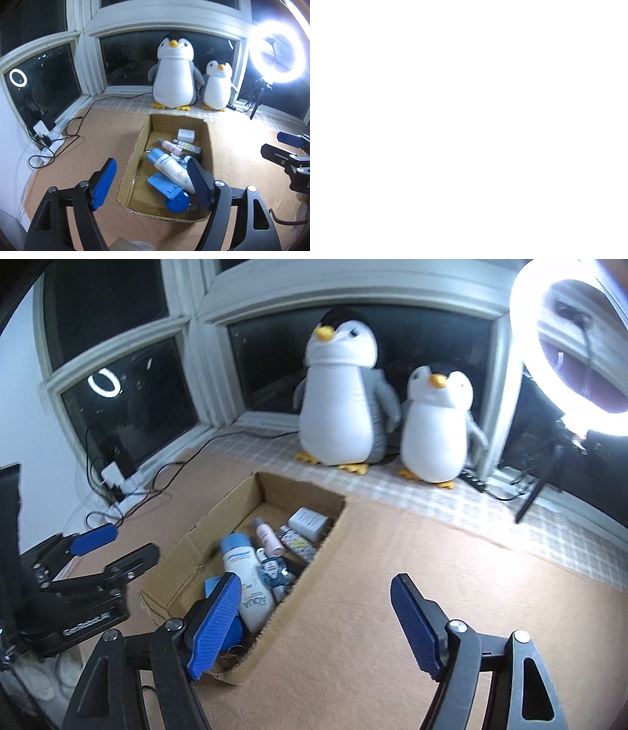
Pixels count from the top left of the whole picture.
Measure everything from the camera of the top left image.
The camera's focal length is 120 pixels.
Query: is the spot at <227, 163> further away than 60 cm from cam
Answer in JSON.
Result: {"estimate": false}
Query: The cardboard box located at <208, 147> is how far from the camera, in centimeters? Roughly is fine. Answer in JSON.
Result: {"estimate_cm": 26}
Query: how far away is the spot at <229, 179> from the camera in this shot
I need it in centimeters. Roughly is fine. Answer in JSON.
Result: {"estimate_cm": 25}
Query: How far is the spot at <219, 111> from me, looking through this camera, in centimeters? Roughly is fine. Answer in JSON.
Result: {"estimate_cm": 47}
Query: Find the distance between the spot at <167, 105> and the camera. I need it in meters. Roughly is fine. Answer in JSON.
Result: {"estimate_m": 0.47}
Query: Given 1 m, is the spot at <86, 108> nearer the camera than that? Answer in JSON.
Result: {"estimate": true}
